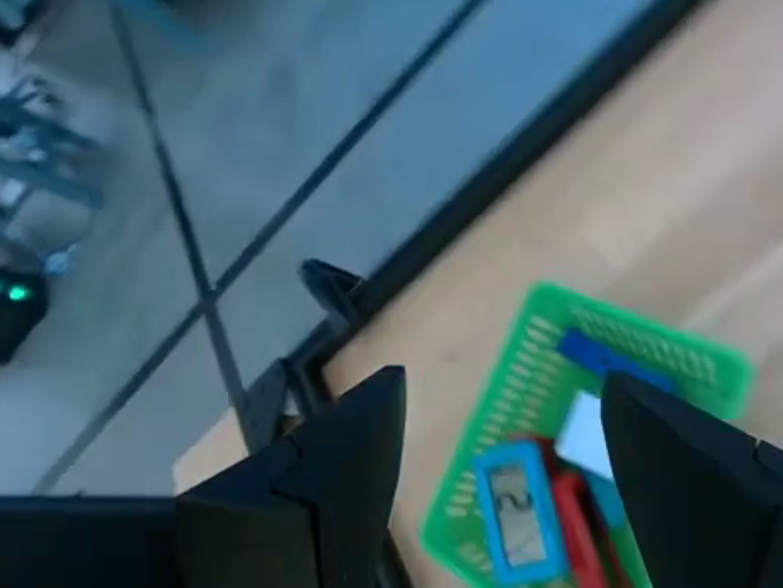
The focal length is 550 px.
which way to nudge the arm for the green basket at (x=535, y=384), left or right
right

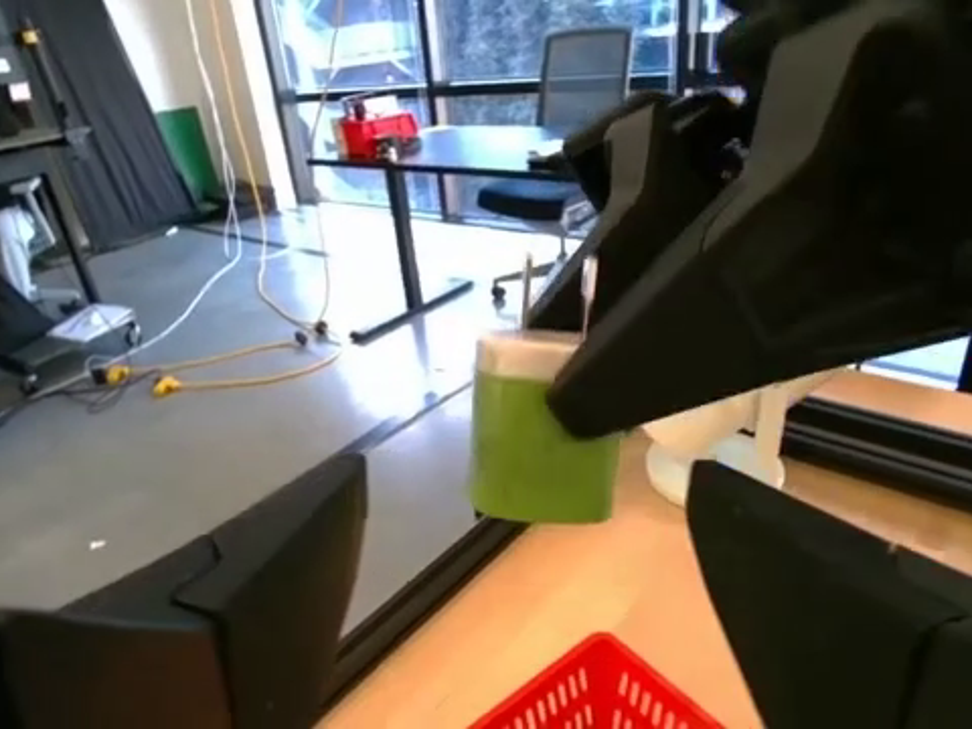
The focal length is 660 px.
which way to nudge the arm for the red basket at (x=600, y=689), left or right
right

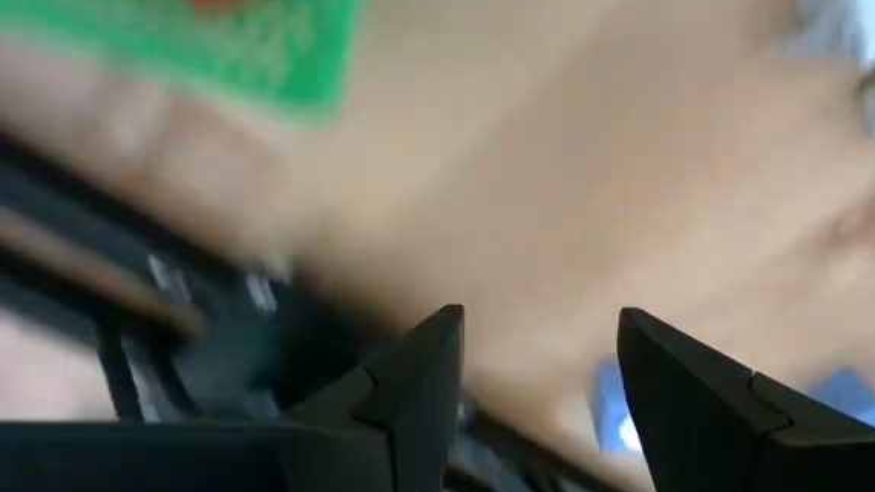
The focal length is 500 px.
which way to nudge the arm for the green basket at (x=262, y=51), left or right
left

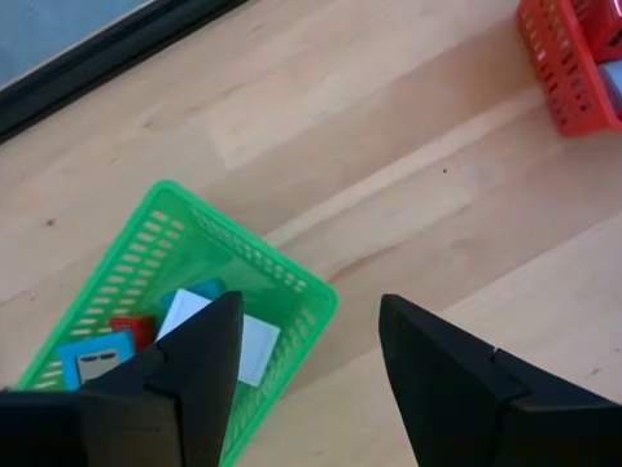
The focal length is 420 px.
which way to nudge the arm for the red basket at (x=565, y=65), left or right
right

